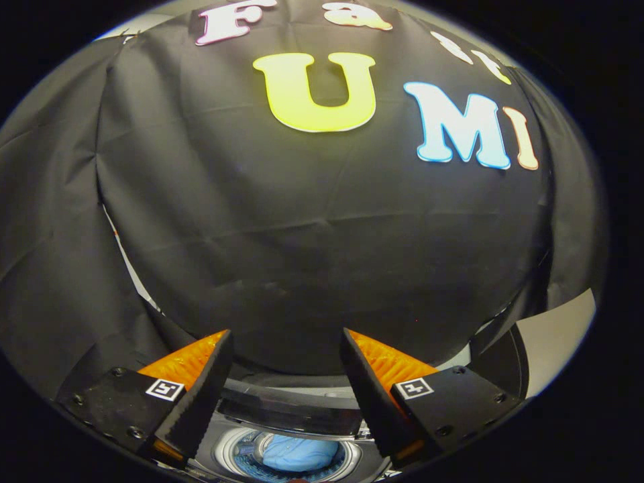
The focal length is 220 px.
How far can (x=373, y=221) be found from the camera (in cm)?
59.4

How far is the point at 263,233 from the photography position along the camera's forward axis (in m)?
0.559

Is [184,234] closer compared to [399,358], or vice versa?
[399,358]

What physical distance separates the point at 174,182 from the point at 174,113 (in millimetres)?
218

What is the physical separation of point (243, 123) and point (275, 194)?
0.231 metres

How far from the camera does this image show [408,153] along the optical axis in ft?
1.689

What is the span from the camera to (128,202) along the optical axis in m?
0.383

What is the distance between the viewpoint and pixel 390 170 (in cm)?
53.6

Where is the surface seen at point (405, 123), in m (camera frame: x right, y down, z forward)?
(0.245, -0.370, 0.475)

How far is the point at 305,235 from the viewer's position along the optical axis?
587 mm

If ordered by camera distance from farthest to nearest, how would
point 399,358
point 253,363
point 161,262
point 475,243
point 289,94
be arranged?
1. point 253,363
2. point 475,243
3. point 161,262
4. point 289,94
5. point 399,358

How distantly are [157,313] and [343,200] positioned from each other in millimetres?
711

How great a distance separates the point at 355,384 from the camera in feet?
0.319

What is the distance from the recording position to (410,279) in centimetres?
67.3

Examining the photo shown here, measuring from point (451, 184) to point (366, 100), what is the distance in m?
0.363

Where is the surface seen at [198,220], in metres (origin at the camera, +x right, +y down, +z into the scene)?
(-0.316, -0.065, 0.490)

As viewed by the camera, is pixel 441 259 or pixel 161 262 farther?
pixel 441 259

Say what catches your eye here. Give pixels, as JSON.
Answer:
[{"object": "pale flat panel", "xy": [557, 343]}, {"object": "washing machine", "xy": [288, 408]}]
